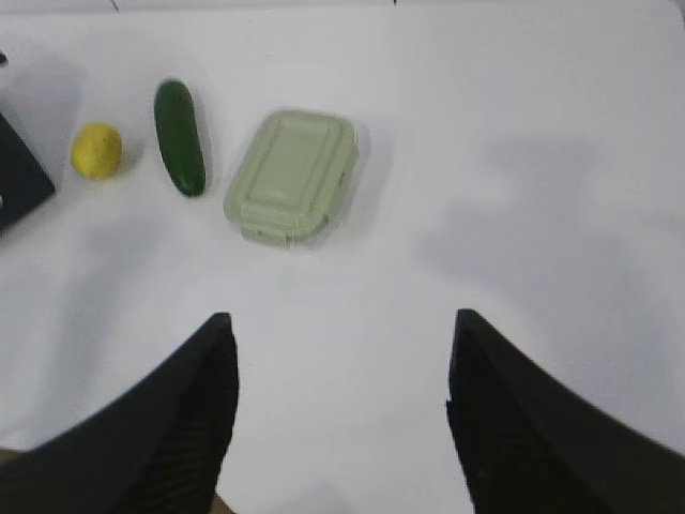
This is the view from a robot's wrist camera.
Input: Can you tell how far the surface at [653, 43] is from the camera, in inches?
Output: Approximately 23.2 inches.
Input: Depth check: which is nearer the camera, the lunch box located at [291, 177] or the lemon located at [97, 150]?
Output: The lunch box.
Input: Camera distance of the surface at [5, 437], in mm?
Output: Approximately 466 millimeters.
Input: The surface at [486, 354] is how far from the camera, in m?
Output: Approximately 0.095 meters.
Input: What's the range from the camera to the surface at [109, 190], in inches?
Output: Approximately 23.3 inches.
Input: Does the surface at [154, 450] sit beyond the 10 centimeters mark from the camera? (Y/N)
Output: N.
